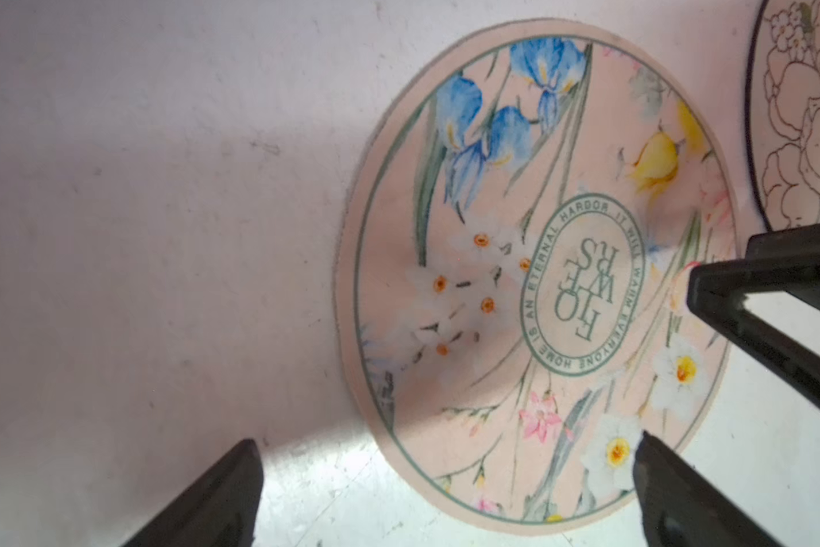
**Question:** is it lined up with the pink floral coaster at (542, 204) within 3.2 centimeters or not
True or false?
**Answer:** false

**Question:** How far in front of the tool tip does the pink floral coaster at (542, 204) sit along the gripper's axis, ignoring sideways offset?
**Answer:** 6.9 centimeters

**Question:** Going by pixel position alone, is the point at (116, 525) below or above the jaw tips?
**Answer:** below

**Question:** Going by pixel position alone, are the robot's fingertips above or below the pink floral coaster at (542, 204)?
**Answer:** below

